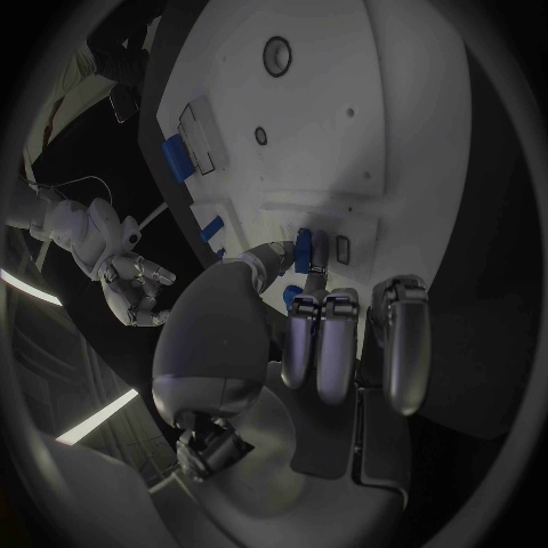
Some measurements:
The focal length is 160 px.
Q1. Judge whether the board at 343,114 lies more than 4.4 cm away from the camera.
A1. yes

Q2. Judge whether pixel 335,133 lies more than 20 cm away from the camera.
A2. no

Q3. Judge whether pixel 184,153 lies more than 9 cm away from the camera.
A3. yes

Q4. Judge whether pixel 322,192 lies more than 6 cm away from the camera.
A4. yes

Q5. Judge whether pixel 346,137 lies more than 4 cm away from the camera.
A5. yes

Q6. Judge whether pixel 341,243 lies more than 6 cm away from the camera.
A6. yes

